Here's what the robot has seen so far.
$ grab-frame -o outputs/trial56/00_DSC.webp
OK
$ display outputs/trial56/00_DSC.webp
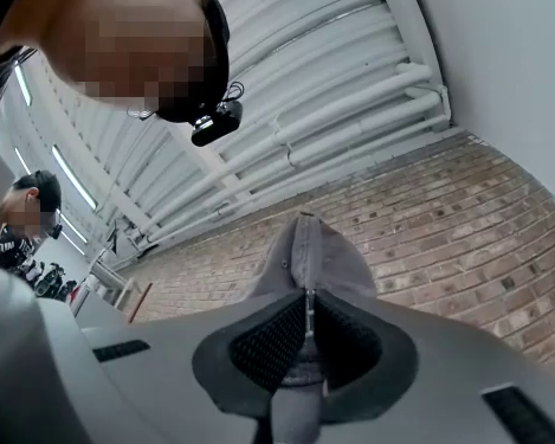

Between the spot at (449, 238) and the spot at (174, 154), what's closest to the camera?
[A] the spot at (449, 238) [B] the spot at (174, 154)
A
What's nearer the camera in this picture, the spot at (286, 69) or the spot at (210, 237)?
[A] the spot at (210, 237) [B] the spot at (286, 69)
B
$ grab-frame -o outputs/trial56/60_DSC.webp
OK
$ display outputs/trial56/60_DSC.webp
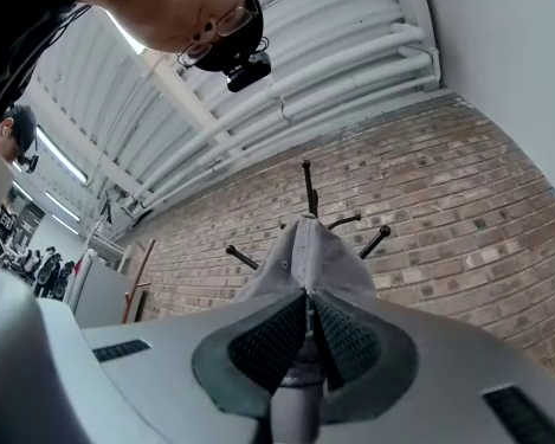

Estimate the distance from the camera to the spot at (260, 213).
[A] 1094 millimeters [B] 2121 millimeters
A
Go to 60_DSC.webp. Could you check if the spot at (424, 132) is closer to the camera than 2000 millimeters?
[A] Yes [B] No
A
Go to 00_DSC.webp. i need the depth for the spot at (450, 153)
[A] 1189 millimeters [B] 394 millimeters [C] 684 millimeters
C
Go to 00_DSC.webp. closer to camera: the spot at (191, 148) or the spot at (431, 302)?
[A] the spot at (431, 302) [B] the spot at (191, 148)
A
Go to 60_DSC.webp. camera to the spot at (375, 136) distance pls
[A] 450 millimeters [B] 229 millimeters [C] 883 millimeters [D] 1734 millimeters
C
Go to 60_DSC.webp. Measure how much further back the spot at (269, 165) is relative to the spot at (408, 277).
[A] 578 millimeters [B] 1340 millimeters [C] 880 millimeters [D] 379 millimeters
C
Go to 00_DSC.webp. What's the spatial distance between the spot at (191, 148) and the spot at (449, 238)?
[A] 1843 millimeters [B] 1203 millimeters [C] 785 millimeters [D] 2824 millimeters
A
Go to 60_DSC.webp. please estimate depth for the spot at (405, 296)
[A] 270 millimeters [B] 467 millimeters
B
